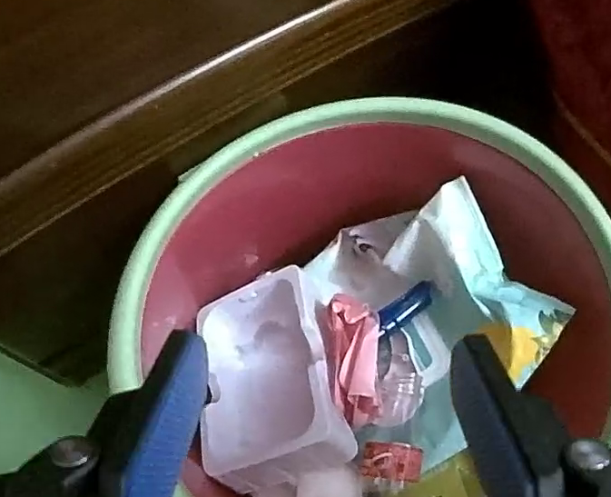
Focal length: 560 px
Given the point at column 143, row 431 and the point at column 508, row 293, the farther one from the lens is the point at column 508, row 293.
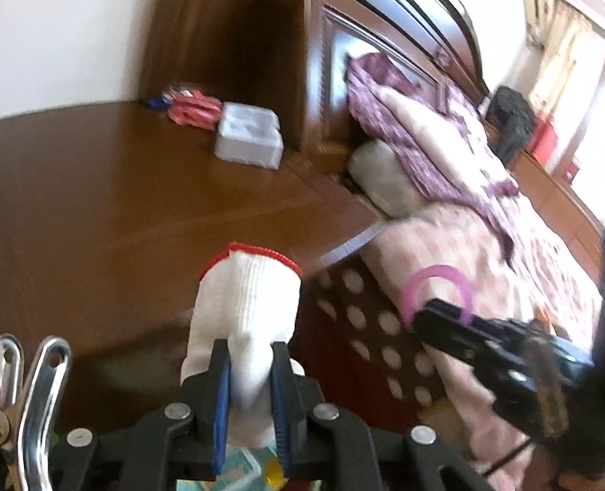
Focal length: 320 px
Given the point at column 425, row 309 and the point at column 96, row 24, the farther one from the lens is the point at column 96, row 24.
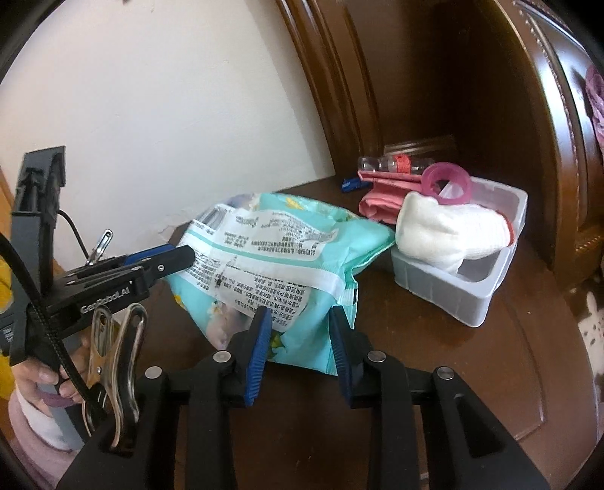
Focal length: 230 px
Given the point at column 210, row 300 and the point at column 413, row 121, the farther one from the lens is the point at column 413, row 121.
